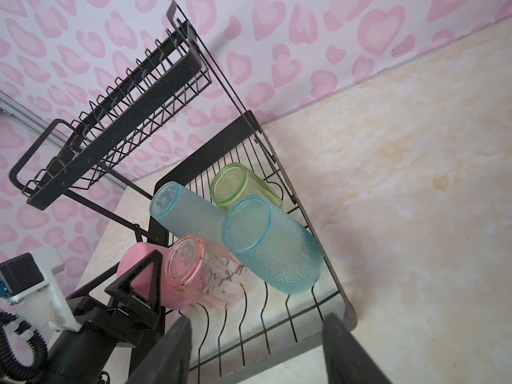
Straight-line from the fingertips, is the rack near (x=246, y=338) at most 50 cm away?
Yes
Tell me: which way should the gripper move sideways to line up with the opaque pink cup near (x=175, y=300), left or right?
left
